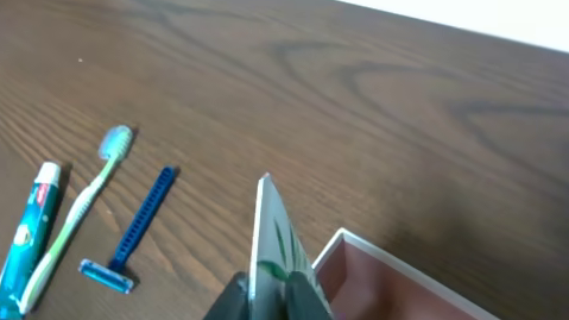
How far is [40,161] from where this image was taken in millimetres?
402

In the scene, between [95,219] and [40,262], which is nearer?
[40,262]

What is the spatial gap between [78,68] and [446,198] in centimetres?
44.9

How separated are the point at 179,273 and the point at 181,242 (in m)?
0.027

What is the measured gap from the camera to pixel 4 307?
0.308 m

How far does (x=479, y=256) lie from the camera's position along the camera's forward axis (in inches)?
10.92

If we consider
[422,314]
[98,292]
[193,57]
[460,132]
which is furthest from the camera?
[193,57]

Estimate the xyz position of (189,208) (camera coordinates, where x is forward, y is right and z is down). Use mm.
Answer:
(338, -85, 43)

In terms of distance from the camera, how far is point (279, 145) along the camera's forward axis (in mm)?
358

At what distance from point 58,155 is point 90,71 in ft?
0.407

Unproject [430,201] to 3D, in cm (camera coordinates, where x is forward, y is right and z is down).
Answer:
(30.5, 11.4, 3.3)

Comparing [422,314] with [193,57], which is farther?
[193,57]

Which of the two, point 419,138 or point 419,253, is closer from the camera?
point 419,253

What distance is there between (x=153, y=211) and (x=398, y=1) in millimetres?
329

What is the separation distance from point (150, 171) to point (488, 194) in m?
0.295

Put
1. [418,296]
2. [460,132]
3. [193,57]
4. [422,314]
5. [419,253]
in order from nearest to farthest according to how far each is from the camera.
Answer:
1. [418,296]
2. [422,314]
3. [419,253]
4. [460,132]
5. [193,57]

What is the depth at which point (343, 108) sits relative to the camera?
1.210 feet

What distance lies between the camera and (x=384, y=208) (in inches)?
12.14

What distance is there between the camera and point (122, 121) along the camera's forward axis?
0.412m

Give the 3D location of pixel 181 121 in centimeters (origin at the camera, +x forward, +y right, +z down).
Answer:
(39.7, -10.8, -3.9)

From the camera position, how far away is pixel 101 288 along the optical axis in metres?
0.311

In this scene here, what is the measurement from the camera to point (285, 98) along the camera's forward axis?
389 mm

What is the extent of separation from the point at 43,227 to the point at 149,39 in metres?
0.262
